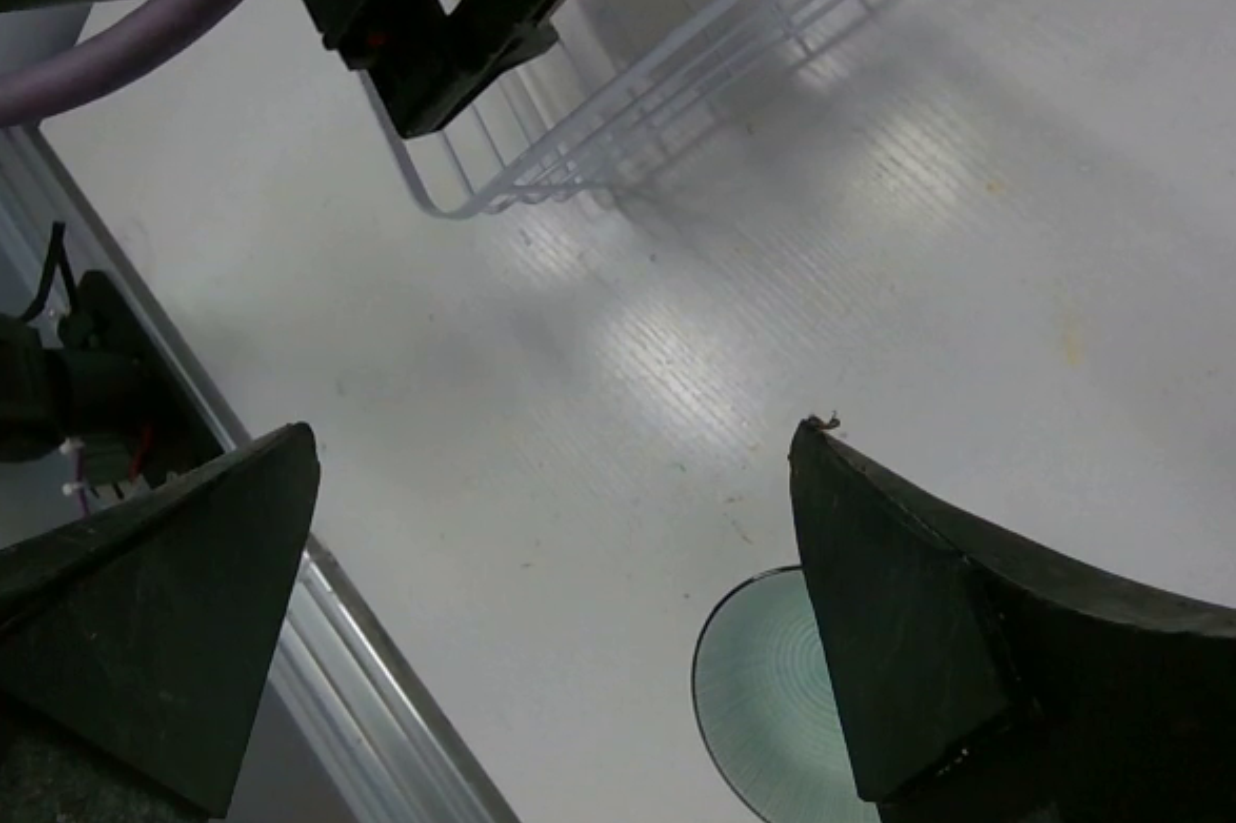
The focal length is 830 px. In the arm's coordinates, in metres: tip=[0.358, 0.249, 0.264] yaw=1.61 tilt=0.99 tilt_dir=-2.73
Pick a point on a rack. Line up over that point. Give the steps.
Rack: pixel (565, 125)
Going straight down, the gripper lands at: (850, 391)
Gap right in the picture ≈ -0.075 m
Gap up in the picture ≈ 0.100 m
Picture right, in the arm's axes = (cos(yaw), sin(yaw)) = (cos(1.61), sin(1.61)) = (-0.039, 0.999)
Picture up, in the arm's axes = (-sin(yaw), cos(yaw)) = (-0.999, -0.039)
Move = gap right × picture right + gap up × picture up = -0.075 × (-0.039, 0.999) + 0.100 × (-0.999, -0.039) = (-0.097, -0.079) m
Goal = tip + move = (0.358, 0.249) + (-0.097, -0.079) = (0.261, 0.170) m
Distance to move = √((-0.097)² + (-0.079)²) = 0.125 m
Lined up already (within 0.02 m)? 0.125 ≥ 0.02, so no
